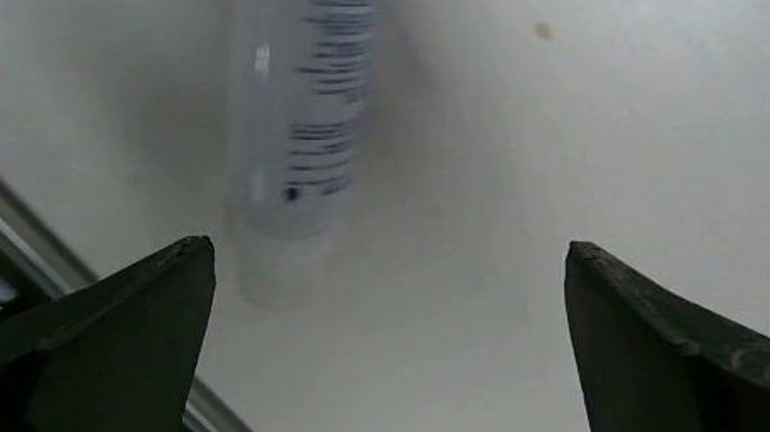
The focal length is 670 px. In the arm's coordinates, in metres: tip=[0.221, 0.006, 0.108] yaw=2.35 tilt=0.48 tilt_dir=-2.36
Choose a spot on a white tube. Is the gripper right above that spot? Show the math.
White tube: pixel (313, 41)
Going straight down, the gripper lands at: (398, 117)
Offset right in the picture ≈ -0.026 m
Offset up in the picture ≈ 0.030 m
Picture right, in the arm's axes = (cos(yaw), sin(yaw)) = (cos(2.35), sin(2.35)) = (-0.703, 0.711)
Picture up, in the arm's axes = (-sin(yaw), cos(yaw)) = (-0.711, -0.703)
Move = offset right × picture right + offset up × picture up = -0.026 × (-0.703, 0.711) + 0.030 × (-0.711, -0.703) = (-0.003, -0.040) m
New position = tip + move = (0.221, 0.006) + (-0.003, -0.040) = (0.218, -0.034) m
Length of the move = √((-0.003)² + (-0.040)²) = 0.040 m
Lined up (within 0.02 m)? 0.040 ≥ 0.02, so no
